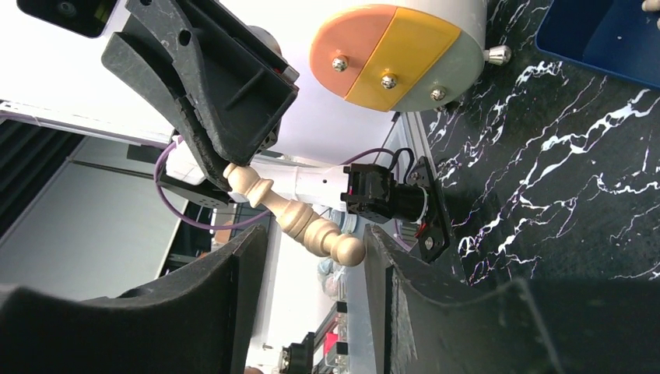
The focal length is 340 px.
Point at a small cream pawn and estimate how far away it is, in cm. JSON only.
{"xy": [314, 231], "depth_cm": 14.5}
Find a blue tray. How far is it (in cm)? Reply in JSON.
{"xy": [597, 33], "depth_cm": 31.4}
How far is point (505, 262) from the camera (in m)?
0.377
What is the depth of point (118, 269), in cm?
301.4
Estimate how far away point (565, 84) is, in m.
0.342
